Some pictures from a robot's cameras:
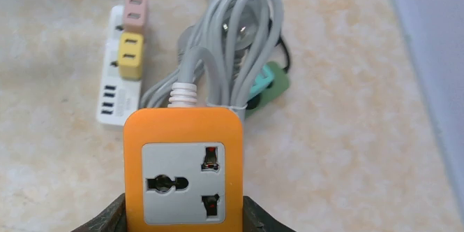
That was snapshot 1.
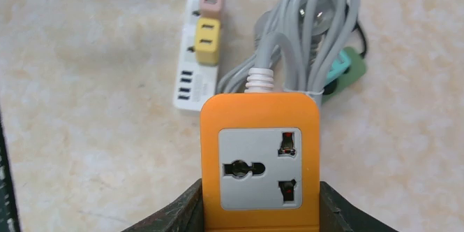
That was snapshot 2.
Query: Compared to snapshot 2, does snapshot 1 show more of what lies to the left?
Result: no
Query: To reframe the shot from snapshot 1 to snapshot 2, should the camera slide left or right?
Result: left
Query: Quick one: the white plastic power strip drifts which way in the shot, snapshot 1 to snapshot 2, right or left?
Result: right
